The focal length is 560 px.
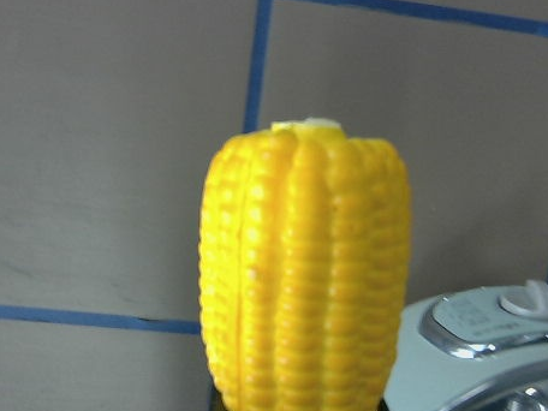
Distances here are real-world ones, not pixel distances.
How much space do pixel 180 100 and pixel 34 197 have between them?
4.66 inches

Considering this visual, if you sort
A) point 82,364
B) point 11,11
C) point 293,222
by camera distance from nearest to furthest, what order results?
point 293,222
point 11,11
point 82,364

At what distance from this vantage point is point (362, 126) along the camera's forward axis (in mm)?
390

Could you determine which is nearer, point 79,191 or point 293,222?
point 293,222

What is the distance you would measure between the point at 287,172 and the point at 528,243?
0.352 m

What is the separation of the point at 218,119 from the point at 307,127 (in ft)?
0.831

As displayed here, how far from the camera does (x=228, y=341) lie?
13.0 centimetres

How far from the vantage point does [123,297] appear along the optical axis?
0.384m

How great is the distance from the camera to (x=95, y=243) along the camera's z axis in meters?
0.377

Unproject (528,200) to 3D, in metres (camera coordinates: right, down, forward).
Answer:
(0.185, -0.004, 0.413)

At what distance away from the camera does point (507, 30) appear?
39.4 centimetres

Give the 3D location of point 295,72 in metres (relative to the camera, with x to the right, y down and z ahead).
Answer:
(0.014, -0.090, 0.378)

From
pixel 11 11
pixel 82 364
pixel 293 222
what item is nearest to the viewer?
pixel 293 222

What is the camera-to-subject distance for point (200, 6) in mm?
364

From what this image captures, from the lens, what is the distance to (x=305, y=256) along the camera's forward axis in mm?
118

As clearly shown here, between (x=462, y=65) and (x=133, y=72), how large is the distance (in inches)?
8.86

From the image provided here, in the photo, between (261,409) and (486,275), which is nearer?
(261,409)

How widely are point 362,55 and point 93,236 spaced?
22.1 centimetres

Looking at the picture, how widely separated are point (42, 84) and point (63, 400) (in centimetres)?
22.0

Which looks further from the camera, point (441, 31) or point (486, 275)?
point (486, 275)

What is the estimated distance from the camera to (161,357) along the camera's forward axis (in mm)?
394

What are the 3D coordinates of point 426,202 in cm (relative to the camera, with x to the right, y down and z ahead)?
(10.9, -0.2, 40.3)

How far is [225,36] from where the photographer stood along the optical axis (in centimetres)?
36.9
